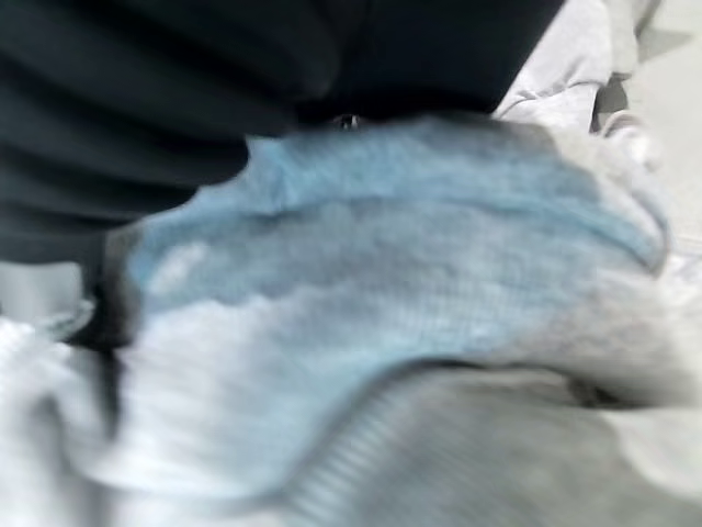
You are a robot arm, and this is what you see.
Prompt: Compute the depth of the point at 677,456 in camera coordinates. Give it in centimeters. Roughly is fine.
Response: Close to 9 cm.

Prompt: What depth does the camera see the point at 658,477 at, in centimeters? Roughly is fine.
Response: Approximately 8 cm.

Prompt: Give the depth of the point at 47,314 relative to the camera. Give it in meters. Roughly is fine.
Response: Around 0.14 m.

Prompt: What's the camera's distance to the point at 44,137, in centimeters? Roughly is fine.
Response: The depth is 8 cm.

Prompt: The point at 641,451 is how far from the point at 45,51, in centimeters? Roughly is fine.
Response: Approximately 16 cm.

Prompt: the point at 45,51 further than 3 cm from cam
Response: yes

